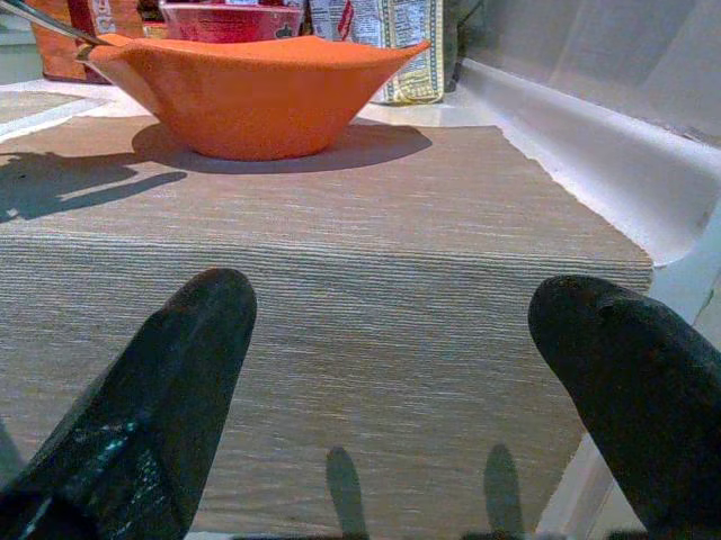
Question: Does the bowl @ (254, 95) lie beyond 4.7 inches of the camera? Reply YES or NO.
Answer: YES

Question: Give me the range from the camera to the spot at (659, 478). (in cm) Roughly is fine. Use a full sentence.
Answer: The range from the camera to the spot at (659, 478) is 7 centimeters.

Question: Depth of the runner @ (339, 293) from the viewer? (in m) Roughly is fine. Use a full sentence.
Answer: The camera sees the runner @ (339, 293) at a depth of 0.16 meters.

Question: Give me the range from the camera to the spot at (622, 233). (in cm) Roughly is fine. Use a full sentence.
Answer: Along the camera's viewing axis, the spot at (622, 233) is 17 centimeters out.

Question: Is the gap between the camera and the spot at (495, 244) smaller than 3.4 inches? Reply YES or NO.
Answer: NO

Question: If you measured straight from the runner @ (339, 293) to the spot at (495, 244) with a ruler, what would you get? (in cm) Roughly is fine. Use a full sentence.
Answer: The distance of the runner @ (339, 293) from the spot at (495, 244) is about 6 centimeters.

